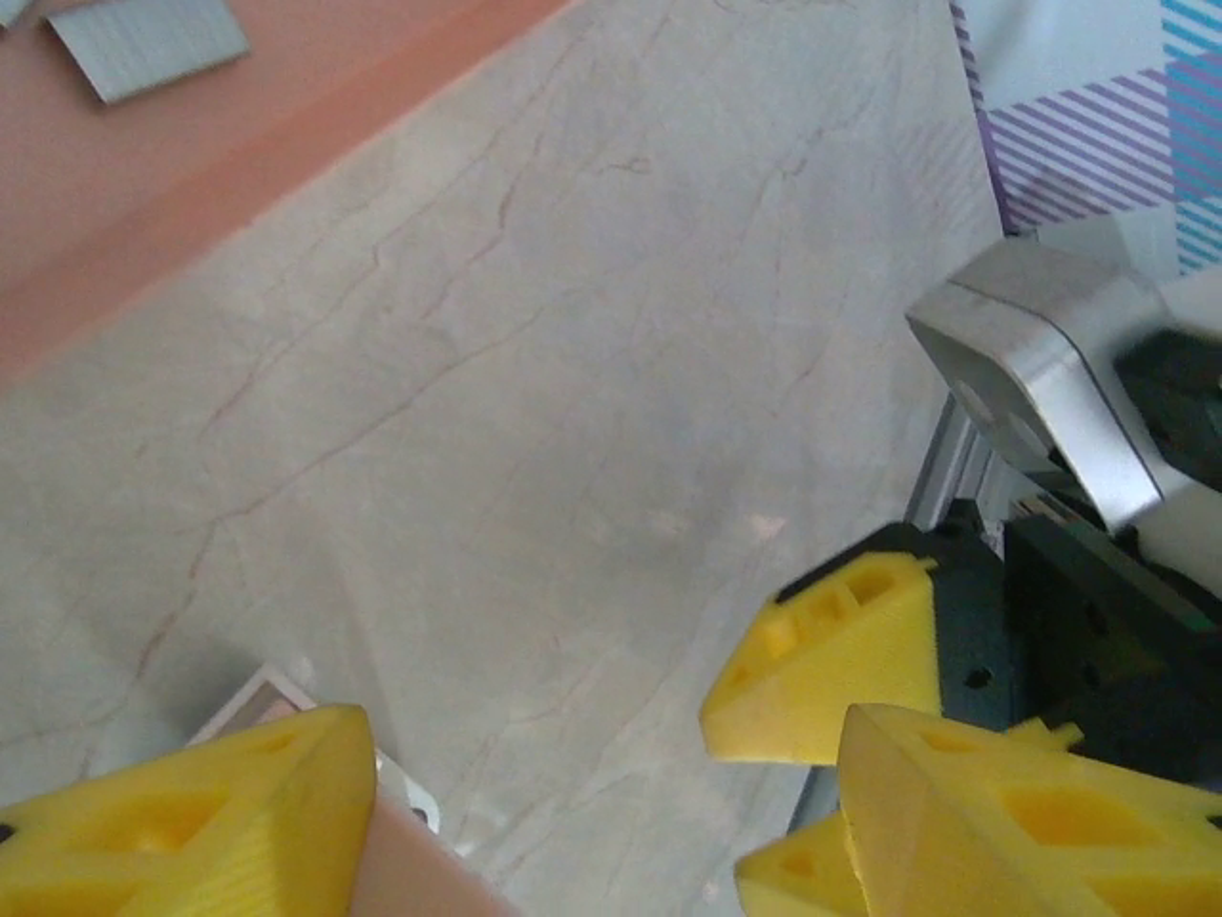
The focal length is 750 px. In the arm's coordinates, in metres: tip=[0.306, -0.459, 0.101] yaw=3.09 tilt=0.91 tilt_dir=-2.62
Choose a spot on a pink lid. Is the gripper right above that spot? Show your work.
Pink lid: pixel (390, 870)
Spot straight below the gripper: (311, 640)
Offset right in the image ≈ -0.021 m (measured in the arm's xy plane; from this camera angle, the point appears right of the landing spot)
Offset up in the image ≈ -0.012 m
Image right, in the arm's axes = (cos(yaw), sin(yaw)) = (cos(3.09), sin(3.09)) = (-0.999, 0.052)
Image up, in the arm's axes = (-sin(yaw), cos(yaw)) = (-0.052, -0.999)
Move = offset right × image right + offset up × image up = -0.021 × (-0.999, 0.052) + (-0.012) × (-0.052, -0.999) = (0.022, 0.011) m
Goal = tip + move = (0.306, -0.459) + (0.022, 0.011) = (0.328, -0.448) m
Distance to move = √(0.022² + 0.011²) = 0.025 m
Lined up (within 0.02 m)? 0.025 ≥ 0.02, so no
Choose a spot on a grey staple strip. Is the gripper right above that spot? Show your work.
Grey staple strip: pixel (144, 41)
Spot straight below the gripper: (311, 640)
Offset right in the image ≈ -0.030 m
Offset up in the image ≈ 0.101 m
Image right, in the arm's axes = (cos(yaw), sin(yaw)) = (cos(3.09), sin(3.09)) = (-0.999, 0.052)
Image up, in the arm's axes = (-sin(yaw), cos(yaw)) = (-0.052, -0.999)
Move = offset right × image right + offset up × image up = -0.030 × (-0.999, 0.052) + 0.101 × (-0.052, -0.999) = (0.025, -0.102) m
Goal = tip + move = (0.306, -0.459) + (0.025, -0.102) = (0.331, -0.561) m
Distance to move = √(0.025² + (-0.102)²) = 0.105 m
Lined up (within 0.02 m)? 0.105 ≥ 0.02, so no
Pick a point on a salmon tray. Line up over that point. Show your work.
Salmon tray: pixel (210, 182)
Spot straight below the gripper: (311, 640)
Offset right in the image ≈ -0.018 m
Offset up in the image ≈ 0.083 m
Image right, in the arm's axes = (cos(yaw), sin(yaw)) = (cos(3.09), sin(3.09)) = (-0.999, 0.052)
Image up, in the arm's axes = (-sin(yaw), cos(yaw)) = (-0.052, -0.999)
Move = offset right × image right + offset up × image up = -0.018 × (-0.999, 0.052) + 0.083 × (-0.052, -0.999) = (0.014, -0.084) m
Goal = tip + move = (0.306, -0.459) + (0.014, -0.084) = (0.320, -0.543) m
Distance to move = √(0.014² + (-0.084)²) = 0.085 m
Already lined up (within 0.02 m)? 0.085 ≥ 0.02, so no
